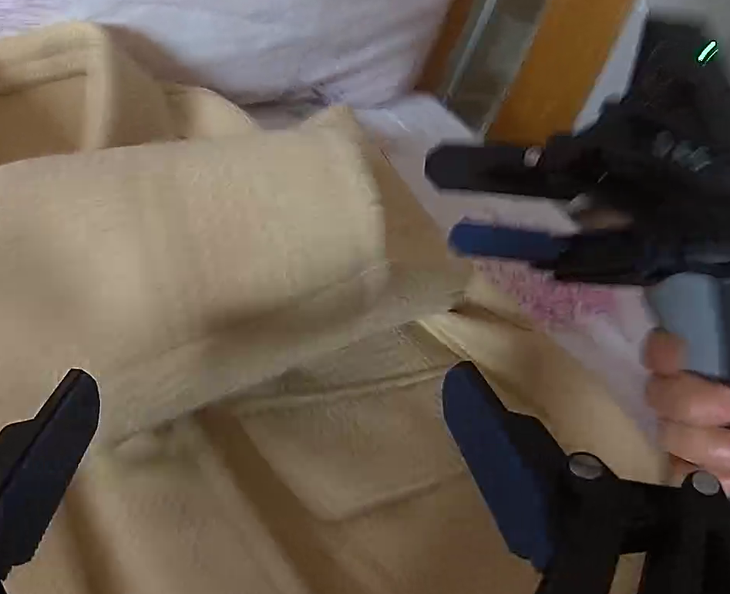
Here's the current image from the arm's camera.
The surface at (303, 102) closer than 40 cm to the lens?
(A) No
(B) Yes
A
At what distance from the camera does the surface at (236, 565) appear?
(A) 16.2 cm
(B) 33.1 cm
A
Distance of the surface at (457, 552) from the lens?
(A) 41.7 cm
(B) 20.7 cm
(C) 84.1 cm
B
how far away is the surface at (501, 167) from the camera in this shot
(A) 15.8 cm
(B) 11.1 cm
A
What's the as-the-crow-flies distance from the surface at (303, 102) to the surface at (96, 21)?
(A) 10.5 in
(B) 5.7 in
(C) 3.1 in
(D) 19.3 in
A
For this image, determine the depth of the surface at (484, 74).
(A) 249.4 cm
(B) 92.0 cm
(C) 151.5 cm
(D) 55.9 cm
C
